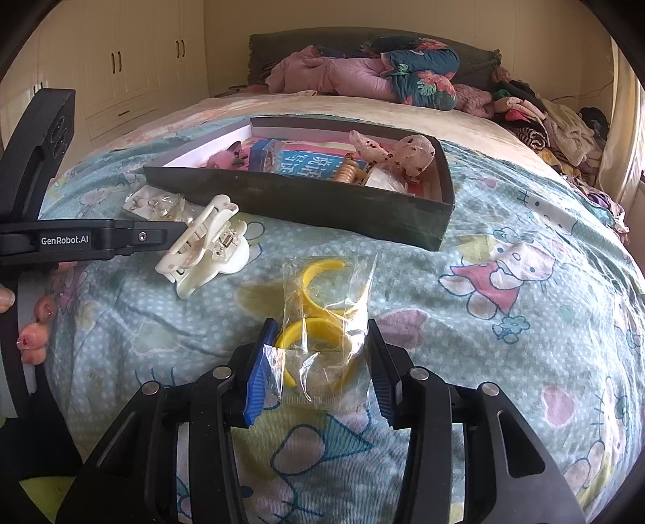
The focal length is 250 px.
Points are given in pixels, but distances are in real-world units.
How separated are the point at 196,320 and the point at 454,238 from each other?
7.15 inches

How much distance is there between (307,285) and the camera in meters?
0.122

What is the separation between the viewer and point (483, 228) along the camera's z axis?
17.8 cm

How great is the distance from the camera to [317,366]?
9.7 centimetres

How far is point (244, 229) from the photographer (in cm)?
13.9

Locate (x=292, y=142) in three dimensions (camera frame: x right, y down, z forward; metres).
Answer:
(-0.042, -0.184, 0.341)

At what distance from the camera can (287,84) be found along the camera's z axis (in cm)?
122.2

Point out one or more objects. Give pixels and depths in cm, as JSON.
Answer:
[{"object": "dark shallow box", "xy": [306, 202], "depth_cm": 16.9}, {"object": "teal Hello Kitty blanket", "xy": [524, 306], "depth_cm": 11.7}]

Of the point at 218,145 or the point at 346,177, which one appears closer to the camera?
the point at 346,177

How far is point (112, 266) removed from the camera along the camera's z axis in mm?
146

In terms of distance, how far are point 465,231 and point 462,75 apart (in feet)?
6.339

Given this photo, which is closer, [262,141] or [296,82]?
[262,141]

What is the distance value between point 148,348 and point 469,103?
1757mm

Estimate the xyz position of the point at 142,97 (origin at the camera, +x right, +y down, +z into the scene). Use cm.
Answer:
(-166.7, -157.1, 146.2)

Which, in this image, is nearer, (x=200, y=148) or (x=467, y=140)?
(x=200, y=148)

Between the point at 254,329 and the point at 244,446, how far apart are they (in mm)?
60

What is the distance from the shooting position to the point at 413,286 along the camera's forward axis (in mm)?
138

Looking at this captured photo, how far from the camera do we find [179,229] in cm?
14.4
